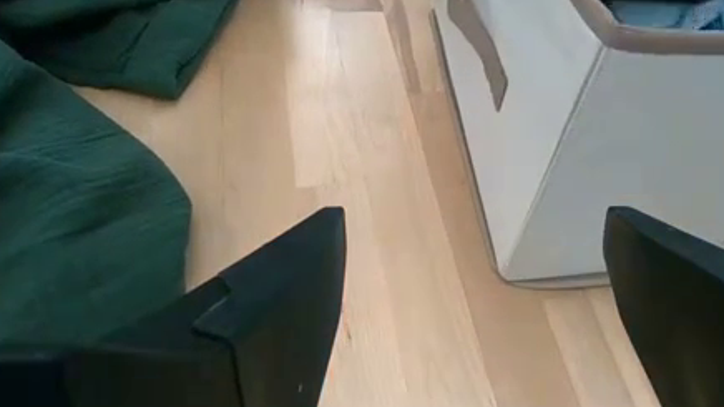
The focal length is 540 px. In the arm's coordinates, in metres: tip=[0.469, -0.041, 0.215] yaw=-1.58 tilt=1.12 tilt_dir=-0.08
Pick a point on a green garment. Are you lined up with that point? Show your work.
Green garment: pixel (30, 130)
Where the gripper would land if it went straight down: below the picture
Error right in the picture ≈ -0.223 m
Error up in the picture ≈ 0.162 m
Picture right, in the arm's axes = (cos(yaw), sin(yaw)) = (cos(-1.58), sin(-1.58)) = (-0.009, -1.000)
Picture up, in the arm's axes = (-sin(yaw), cos(yaw)) = (1.000, -0.009)
Move = error right * picture right + error up * picture up = -0.223 * (-0.009, -1.000) + 0.162 * (1.000, -0.009) = (0.164, 0.222) m
Target = tip + move = (0.469, -0.041) + (0.164, 0.222) = (0.633, 0.181) m
Distance to move = sqrt(0.164^2 + 0.222^2) = 0.276 m
Lined up (within 0.02 m)? 0.276 >= 0.02, so no
